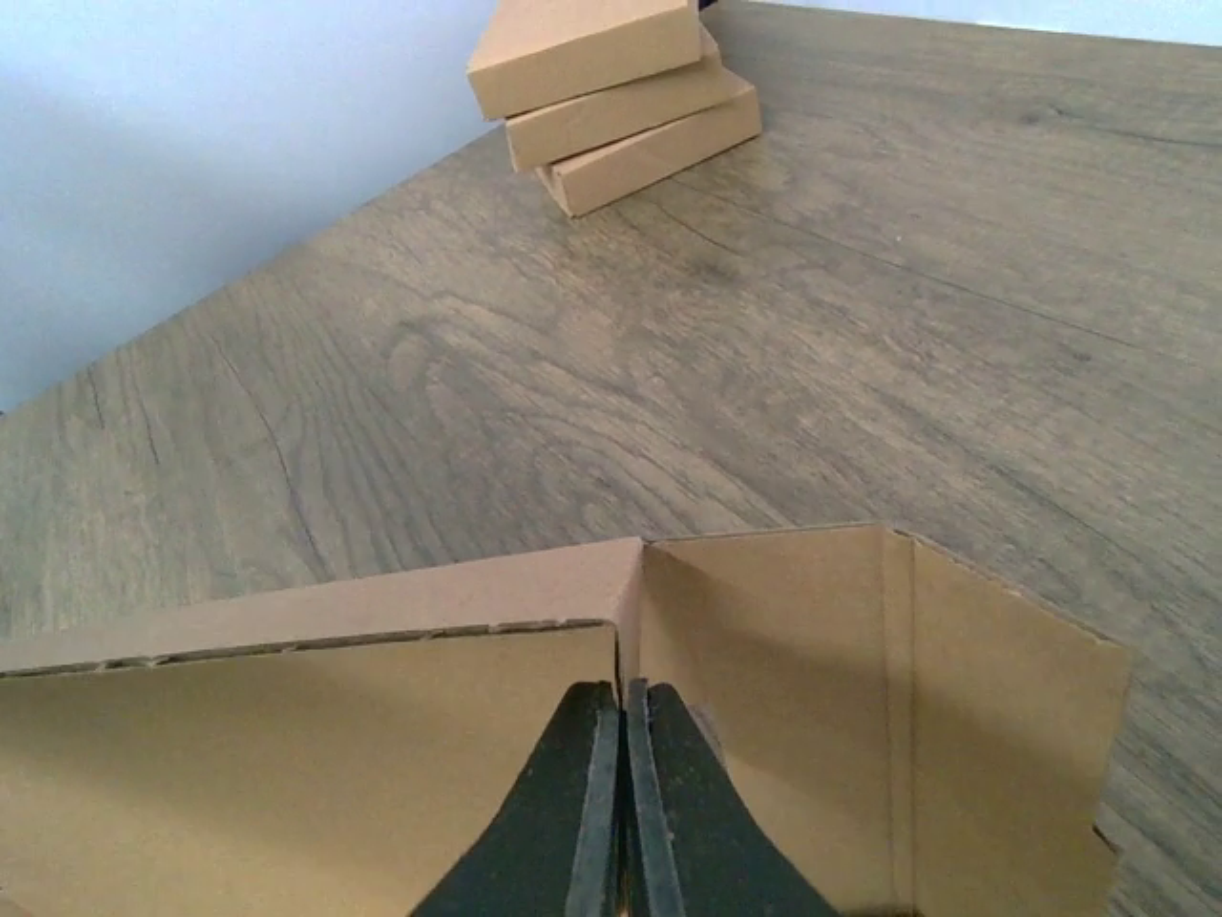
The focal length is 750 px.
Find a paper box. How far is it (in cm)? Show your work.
Pixel: (558, 132)
Endpoints: (512, 157), (721, 63)
Size in the image = sqrt((721 - 512)^2 + (157 - 63)^2) = 229 px
True size: about 13.5 cm
Depth = focal length * true size / size in the image = 750 * 13.5 / 229 = 44.2 cm
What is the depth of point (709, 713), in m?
0.122
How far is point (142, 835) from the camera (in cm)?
13.4
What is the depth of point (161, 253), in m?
0.597
